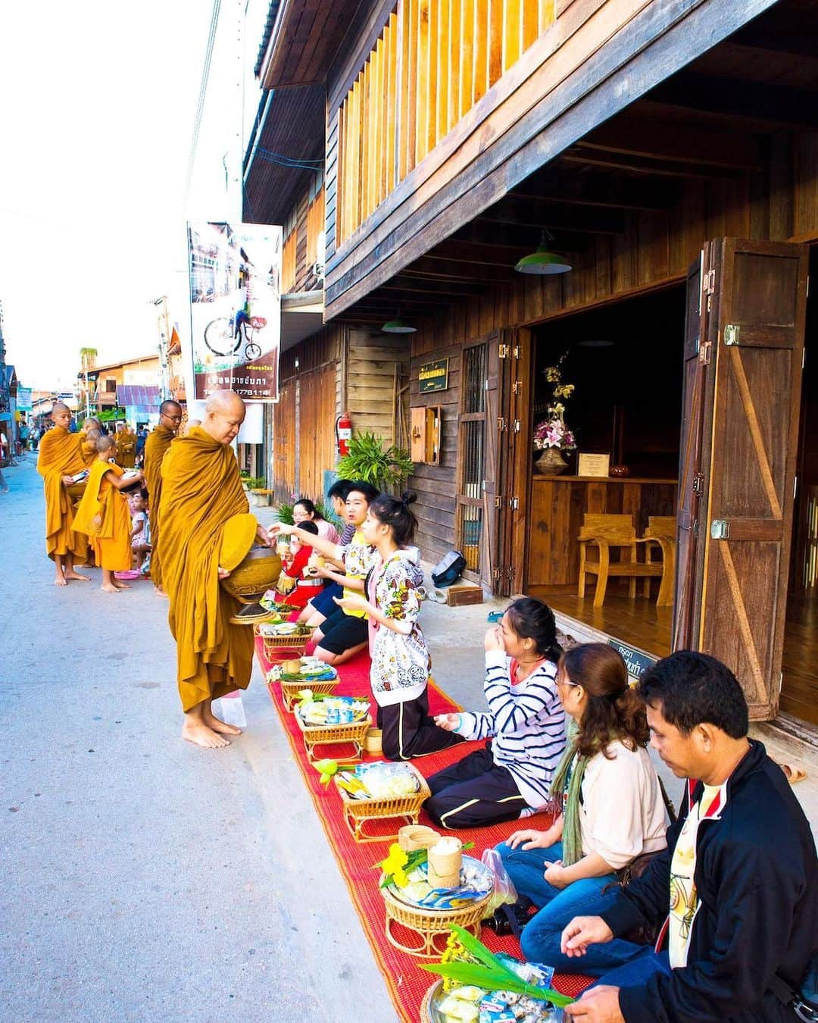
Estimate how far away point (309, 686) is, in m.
4.930
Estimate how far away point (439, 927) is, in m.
2.521
